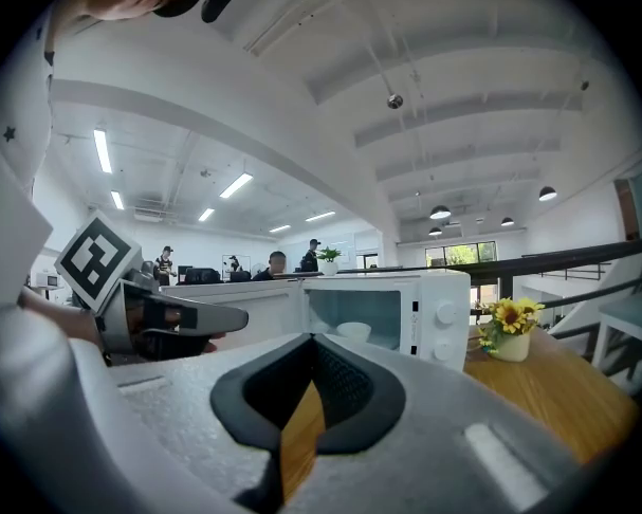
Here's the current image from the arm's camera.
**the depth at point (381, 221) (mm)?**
3791

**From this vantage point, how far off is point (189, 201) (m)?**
3.948

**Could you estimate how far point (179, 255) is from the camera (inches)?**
168.5

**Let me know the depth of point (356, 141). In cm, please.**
285.0

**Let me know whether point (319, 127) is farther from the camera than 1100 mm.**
Yes

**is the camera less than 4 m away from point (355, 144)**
Yes

